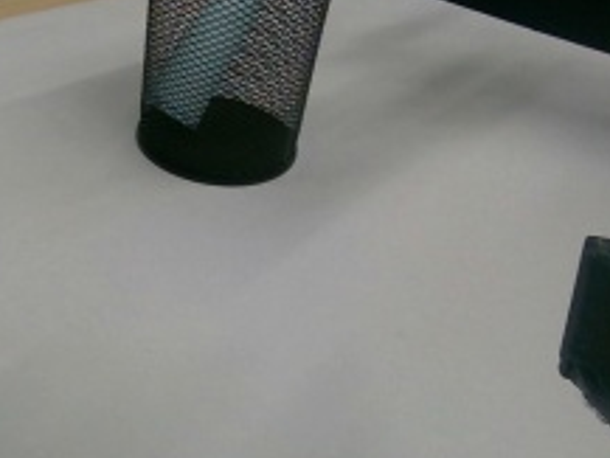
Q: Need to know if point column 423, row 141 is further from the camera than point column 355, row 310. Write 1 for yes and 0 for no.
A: 1
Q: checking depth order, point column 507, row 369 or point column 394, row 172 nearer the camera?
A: Point column 507, row 369
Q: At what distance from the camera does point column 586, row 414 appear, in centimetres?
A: 23.1 centimetres
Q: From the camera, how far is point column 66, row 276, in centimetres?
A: 21.8 centimetres
